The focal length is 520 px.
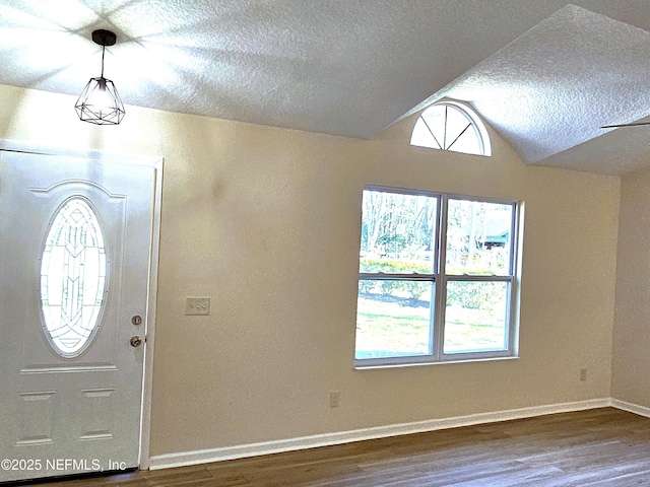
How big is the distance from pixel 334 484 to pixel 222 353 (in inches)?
44.3

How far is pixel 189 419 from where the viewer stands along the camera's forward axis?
350cm

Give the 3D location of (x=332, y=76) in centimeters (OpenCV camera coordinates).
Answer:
(5, -102, 316)

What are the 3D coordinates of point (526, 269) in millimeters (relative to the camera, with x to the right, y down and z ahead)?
(1875, 241, 4820)

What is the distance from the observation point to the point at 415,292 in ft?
14.4

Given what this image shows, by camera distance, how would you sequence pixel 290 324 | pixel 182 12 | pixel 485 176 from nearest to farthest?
pixel 182 12 < pixel 290 324 < pixel 485 176

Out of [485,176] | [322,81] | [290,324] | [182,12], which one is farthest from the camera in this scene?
[485,176]

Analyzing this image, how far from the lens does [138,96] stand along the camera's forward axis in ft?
10.6

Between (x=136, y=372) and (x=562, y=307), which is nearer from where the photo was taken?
(x=136, y=372)

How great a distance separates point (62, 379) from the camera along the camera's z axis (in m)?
3.17

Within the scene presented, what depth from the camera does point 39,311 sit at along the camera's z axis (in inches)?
123

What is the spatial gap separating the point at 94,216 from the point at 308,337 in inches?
66.5

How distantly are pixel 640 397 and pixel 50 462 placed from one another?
204 inches

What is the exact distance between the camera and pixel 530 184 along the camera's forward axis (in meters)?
4.83

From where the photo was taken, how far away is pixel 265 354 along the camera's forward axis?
12.2 ft

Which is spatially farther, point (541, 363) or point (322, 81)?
point (541, 363)

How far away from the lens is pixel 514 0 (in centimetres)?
252

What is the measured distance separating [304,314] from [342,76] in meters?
1.70

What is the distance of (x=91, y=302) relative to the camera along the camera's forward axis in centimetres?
324

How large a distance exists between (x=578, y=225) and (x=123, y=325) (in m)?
4.24

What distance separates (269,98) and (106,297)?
164 centimetres

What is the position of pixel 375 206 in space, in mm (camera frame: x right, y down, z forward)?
(406, -300, 4188)

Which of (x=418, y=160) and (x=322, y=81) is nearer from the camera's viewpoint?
(x=322, y=81)
